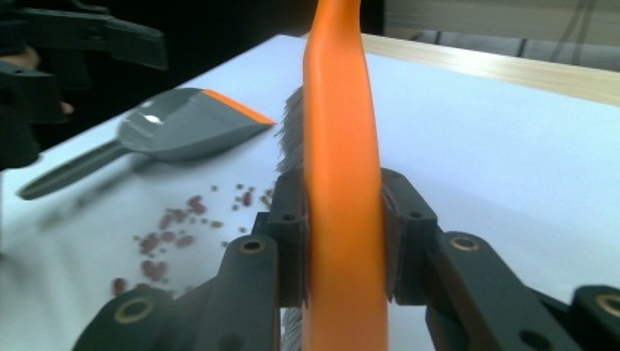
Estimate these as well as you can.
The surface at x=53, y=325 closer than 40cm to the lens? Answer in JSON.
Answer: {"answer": true}
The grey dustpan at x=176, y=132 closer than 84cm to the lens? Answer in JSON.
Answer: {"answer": true}
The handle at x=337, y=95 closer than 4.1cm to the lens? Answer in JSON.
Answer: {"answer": false}
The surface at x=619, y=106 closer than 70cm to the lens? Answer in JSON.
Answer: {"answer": true}
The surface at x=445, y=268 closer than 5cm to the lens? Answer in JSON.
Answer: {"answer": false}
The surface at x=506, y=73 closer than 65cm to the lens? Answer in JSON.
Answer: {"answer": true}
